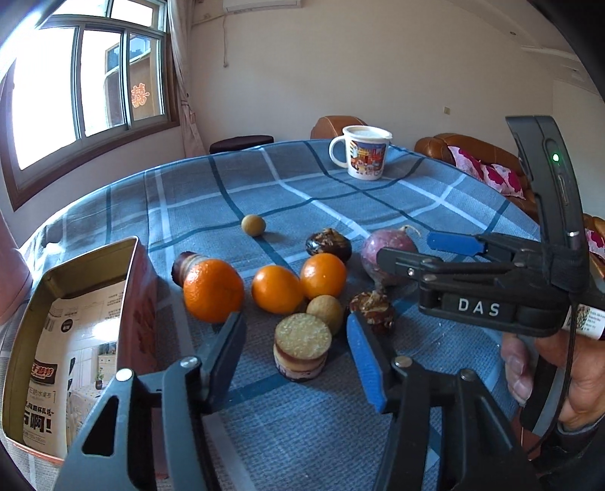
Does the orange seen at x=276, y=287 measure wider than 5.7cm across? Yes or no?

No.

Estimate the distance between the camera and the printed mug seen at x=366, y=144. [cm] Digits only.

37.4

The orange seen at x=276, y=287 — depth? [cm] Digits only.

16.3

How far from the printed mug seen at x=366, y=144 is the orange seen at x=276, y=287? [cm] Digits only.

34.4

